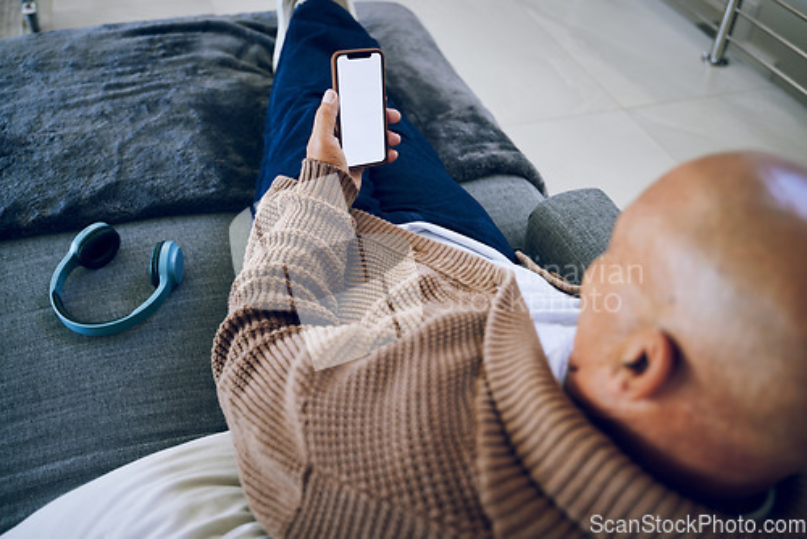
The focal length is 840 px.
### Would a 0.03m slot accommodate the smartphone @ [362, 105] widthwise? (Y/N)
N

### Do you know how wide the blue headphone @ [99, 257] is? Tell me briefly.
Probably around 0.160m.

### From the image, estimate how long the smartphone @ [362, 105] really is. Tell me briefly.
My estimate is 0.151m.

